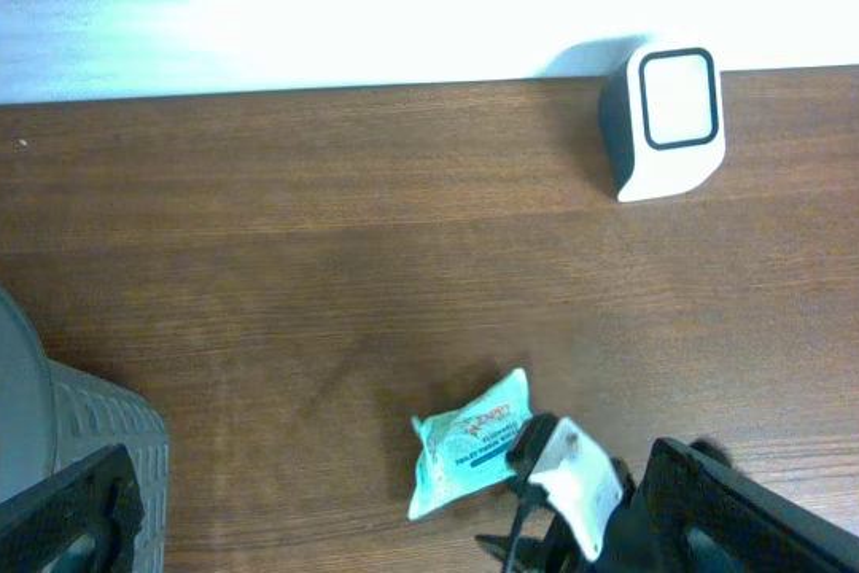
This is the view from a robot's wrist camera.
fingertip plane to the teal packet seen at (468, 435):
26cm
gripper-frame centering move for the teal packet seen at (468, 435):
6cm right, 23cm down
